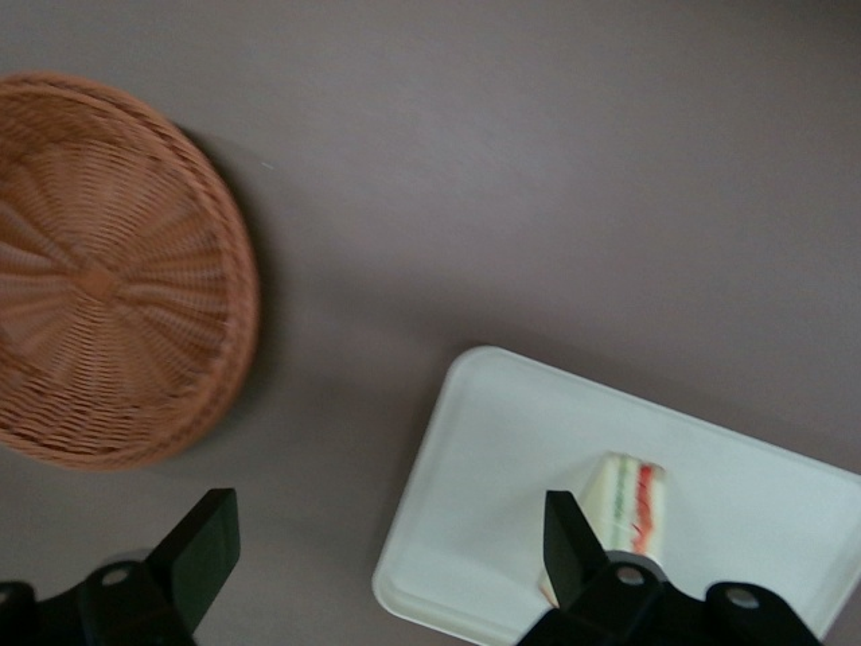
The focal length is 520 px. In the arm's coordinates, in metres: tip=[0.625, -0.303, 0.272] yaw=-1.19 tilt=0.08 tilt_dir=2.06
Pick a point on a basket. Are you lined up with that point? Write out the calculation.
Basket: pixel (129, 276)
Where the gripper would land: (443, 337)
Offset right in the picture ≈ -0.254 m
Offset up in the picture ≈ 0.052 m
Picture right, in the arm's axes = (cos(yaw), sin(yaw)) = (cos(-1.19), sin(-1.19)) = (0.372, -0.928)
Picture up, in the arm's axes = (-sin(yaw), cos(yaw)) = (0.928, 0.372)
Move = offset right * picture right + offset up * picture up = -0.254 * (0.372, -0.928) + 0.052 * (0.928, 0.372) = (-0.046, 0.255) m
Target = tip + move = (0.625, -0.303) + (-0.046, 0.255) = (0.579, -0.048) m
Distance to move = sqrt((-0.046)^2 + 0.255^2) = 0.259 m
Lined up (within 0.02 m)? 0.259 >= 0.02, so no
